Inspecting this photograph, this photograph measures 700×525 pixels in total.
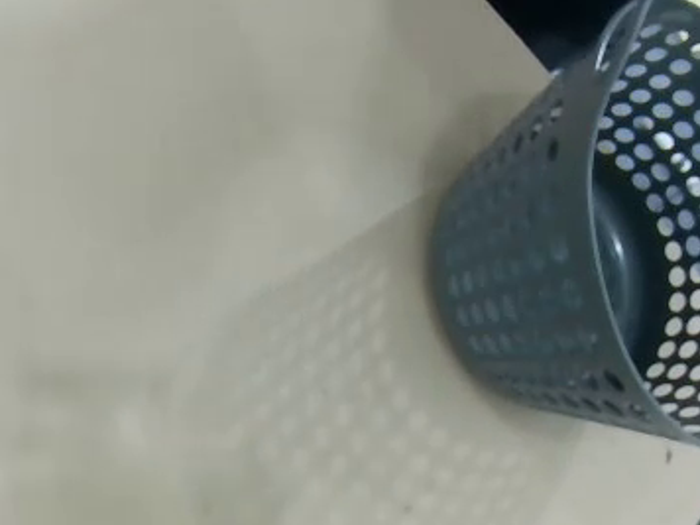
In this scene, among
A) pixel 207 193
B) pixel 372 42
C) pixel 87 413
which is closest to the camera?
pixel 87 413

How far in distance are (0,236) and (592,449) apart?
0.447 meters

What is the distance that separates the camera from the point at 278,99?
0.478 meters

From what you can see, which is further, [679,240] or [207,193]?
[679,240]

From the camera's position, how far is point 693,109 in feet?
1.450

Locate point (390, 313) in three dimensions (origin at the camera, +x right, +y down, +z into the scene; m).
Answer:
(0.027, 0.034, 0.476)

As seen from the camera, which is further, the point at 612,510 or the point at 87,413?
the point at 612,510

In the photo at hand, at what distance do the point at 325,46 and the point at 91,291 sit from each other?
238 mm

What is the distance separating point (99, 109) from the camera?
1.419 ft

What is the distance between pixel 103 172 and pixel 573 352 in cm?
29.5

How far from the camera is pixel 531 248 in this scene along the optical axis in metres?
0.350

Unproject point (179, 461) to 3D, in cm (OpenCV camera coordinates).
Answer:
(-10.2, 11.8, 40.9)

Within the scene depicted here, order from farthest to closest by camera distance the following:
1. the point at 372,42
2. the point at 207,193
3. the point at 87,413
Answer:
1. the point at 372,42
2. the point at 207,193
3. the point at 87,413

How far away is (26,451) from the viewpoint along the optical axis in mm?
377

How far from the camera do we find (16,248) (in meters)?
0.398

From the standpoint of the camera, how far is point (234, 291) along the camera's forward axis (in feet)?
1.449

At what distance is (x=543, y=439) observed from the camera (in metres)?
0.503

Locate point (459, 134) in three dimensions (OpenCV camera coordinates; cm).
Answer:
(8.1, -9.6, 52.4)

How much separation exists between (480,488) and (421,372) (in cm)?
9.4

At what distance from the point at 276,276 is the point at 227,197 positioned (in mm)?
60

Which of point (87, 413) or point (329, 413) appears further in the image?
point (329, 413)

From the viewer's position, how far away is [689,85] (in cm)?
42.8

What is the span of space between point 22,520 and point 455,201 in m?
0.334
